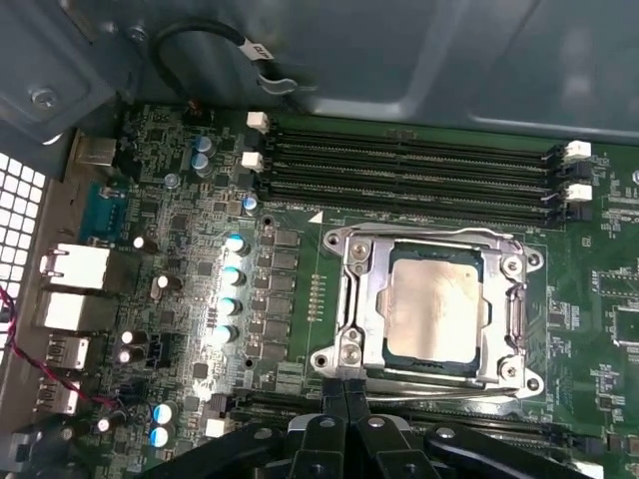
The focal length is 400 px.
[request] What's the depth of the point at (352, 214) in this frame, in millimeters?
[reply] 190 millimeters
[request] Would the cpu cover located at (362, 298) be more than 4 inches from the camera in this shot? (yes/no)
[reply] yes
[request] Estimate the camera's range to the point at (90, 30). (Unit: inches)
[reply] 5.2 inches
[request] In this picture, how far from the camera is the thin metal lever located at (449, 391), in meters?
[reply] 0.172 meters
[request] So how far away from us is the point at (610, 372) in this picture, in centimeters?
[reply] 17.5 centimeters
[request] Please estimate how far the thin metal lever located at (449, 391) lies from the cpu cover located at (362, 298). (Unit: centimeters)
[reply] 5.5 centimeters
